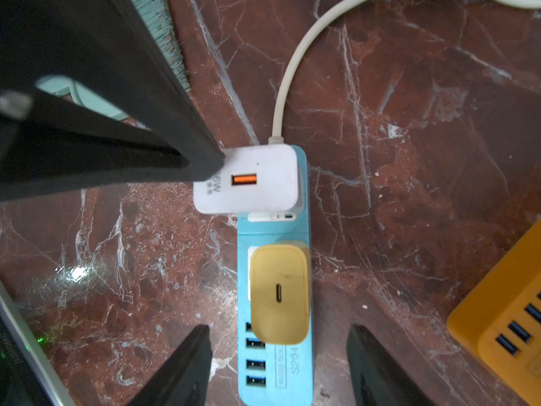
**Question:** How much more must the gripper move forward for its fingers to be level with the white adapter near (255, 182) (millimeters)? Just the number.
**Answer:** 34

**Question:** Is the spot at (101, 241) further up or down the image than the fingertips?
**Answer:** up

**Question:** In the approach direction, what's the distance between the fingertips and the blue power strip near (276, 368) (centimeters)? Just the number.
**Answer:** 2.4

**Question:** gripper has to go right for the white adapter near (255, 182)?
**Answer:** no

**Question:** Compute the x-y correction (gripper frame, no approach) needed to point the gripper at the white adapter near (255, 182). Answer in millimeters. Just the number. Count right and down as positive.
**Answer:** (-11, -50)

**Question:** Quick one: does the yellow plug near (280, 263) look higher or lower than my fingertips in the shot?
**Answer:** higher

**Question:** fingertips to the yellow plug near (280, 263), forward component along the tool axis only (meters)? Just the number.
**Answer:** 0.022

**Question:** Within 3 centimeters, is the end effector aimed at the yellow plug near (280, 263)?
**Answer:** yes

